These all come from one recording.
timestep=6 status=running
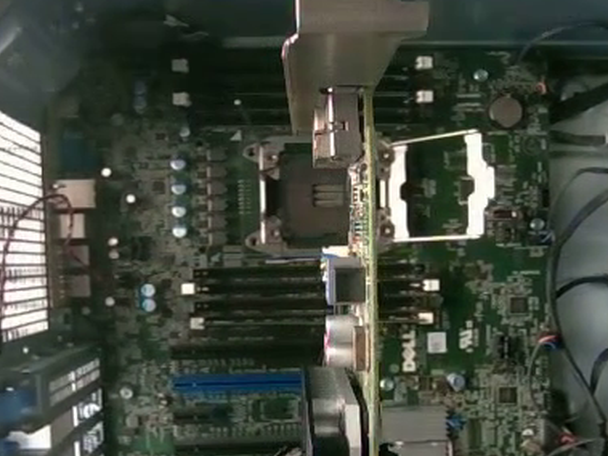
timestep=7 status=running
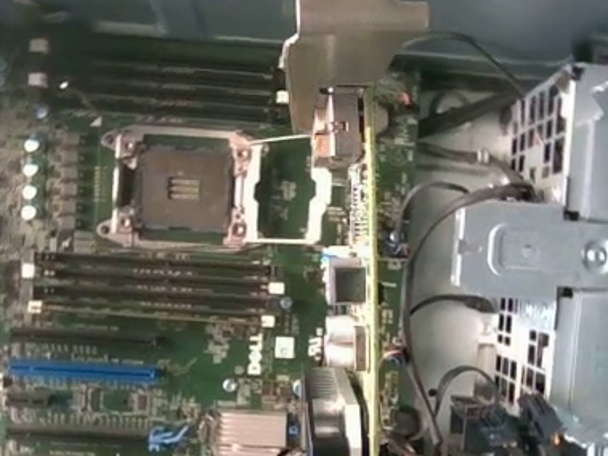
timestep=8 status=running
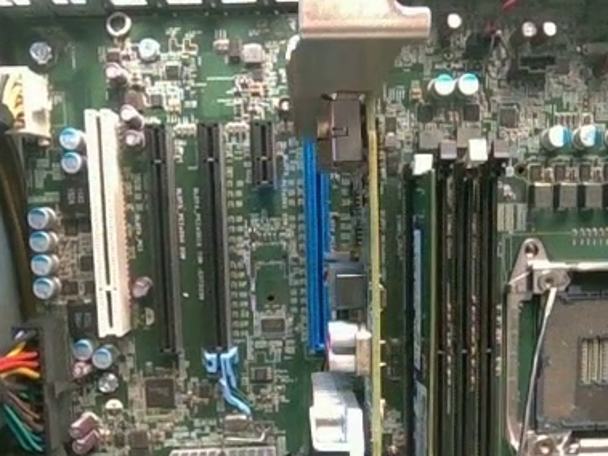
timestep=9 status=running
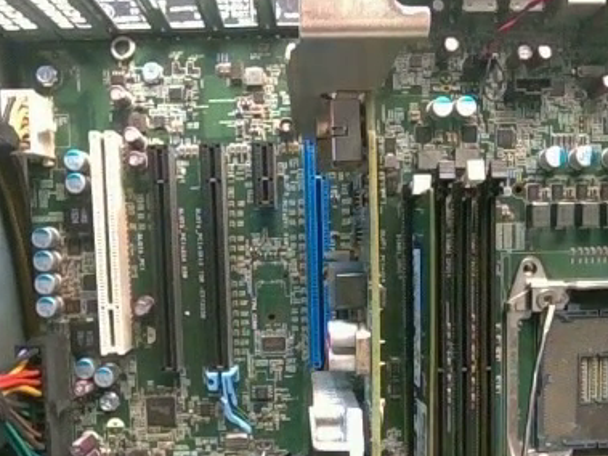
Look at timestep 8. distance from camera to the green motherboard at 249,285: 25.7 centimetres.
